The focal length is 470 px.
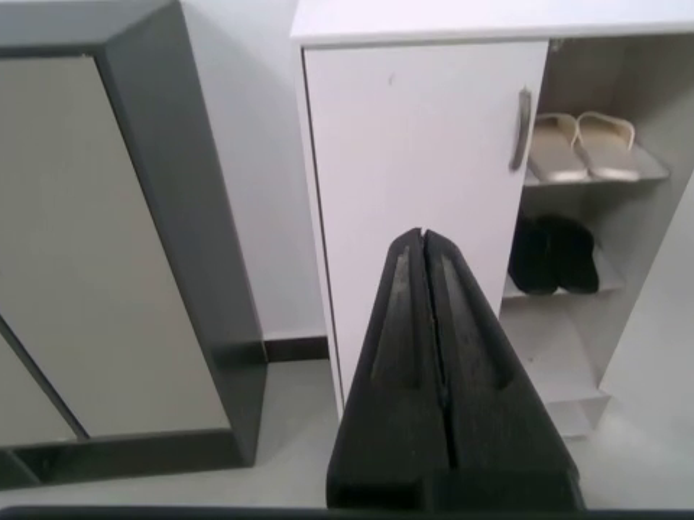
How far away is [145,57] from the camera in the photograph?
1.857ft

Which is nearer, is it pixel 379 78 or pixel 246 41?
pixel 379 78

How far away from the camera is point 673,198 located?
1.989 ft

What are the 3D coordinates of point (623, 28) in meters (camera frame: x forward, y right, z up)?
(0.460, 0.286, 0.240)

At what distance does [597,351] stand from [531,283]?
0.759 ft

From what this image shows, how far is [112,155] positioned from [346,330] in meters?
0.379

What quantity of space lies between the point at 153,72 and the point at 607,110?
70.0cm

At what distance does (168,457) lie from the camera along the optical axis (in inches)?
36.87

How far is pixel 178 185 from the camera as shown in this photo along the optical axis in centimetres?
65.2

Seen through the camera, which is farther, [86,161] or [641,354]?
[641,354]

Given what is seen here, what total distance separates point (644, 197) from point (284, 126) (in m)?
0.586

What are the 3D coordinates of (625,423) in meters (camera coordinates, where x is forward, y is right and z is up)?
(0.920, 0.580, -0.342)

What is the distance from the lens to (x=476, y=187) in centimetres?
56.8

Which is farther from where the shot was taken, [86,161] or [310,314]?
[310,314]

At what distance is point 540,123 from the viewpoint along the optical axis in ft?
2.277

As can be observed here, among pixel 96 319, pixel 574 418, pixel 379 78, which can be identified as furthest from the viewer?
pixel 574 418

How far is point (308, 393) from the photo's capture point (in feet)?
3.445

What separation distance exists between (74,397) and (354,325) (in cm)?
46.4

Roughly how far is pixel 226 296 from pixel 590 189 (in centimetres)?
69.5

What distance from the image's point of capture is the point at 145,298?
65.7 centimetres

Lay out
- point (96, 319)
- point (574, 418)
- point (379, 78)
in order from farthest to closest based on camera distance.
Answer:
point (574, 418), point (96, 319), point (379, 78)

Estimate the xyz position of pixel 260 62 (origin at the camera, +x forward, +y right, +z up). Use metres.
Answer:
(0.744, -0.131, 0.307)

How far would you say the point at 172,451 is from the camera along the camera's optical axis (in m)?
0.939
